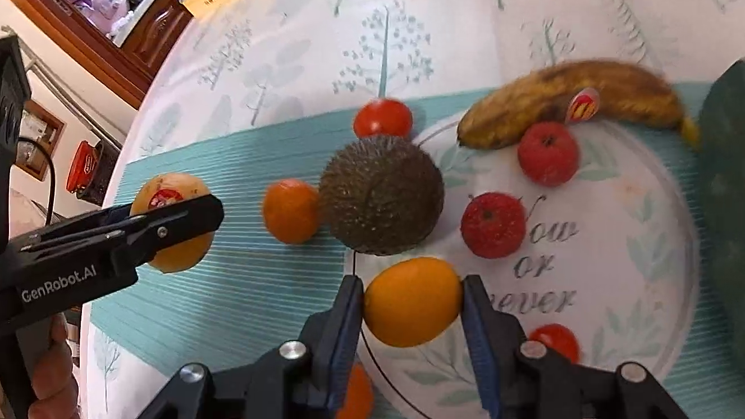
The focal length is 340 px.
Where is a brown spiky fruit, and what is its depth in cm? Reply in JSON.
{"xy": [382, 195], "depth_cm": 14.8}
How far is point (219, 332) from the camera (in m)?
0.210
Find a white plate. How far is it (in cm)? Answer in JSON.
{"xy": [634, 314], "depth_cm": 14.0}
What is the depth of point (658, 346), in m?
0.129
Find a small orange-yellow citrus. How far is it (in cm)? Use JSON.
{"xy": [412, 300], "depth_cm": 10.8}
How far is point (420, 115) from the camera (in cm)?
22.9
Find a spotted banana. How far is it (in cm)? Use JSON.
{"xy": [572, 104], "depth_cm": 17.0}
